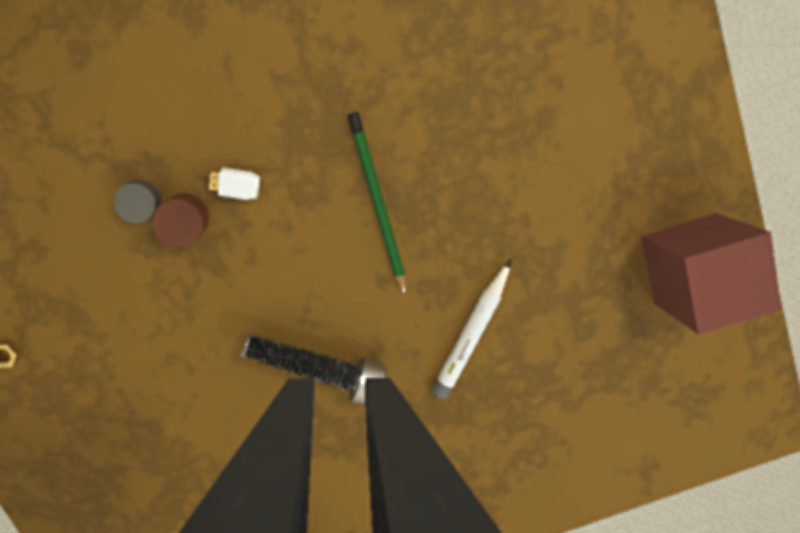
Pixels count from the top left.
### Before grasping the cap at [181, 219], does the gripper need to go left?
Yep

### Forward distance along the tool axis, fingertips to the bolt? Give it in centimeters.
23.4 centimetres

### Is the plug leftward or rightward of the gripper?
Left

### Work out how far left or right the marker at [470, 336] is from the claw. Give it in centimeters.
Right: 8.9 centimetres

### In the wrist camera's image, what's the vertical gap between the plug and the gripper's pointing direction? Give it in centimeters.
Up: 0.7 centimetres

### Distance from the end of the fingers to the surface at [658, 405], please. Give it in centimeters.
38.2 centimetres

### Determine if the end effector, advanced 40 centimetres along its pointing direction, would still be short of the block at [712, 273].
Nope

